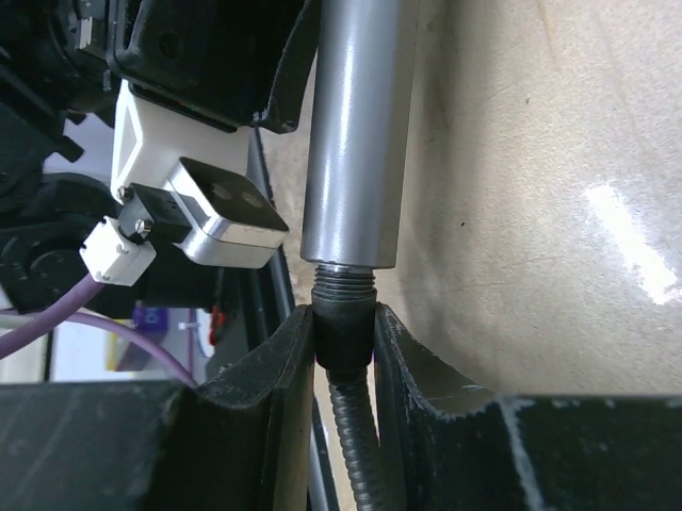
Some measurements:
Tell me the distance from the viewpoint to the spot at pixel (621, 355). 10.2 centimetres
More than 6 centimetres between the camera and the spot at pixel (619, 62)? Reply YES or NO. YES
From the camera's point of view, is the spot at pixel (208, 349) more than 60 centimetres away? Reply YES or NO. NO
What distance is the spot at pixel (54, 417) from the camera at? 3.2 centimetres
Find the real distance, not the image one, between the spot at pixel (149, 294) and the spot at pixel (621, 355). 27.1 centimetres
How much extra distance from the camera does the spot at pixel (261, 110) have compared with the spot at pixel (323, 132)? 4.5 centimetres
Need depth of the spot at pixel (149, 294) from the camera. 28.3 centimetres
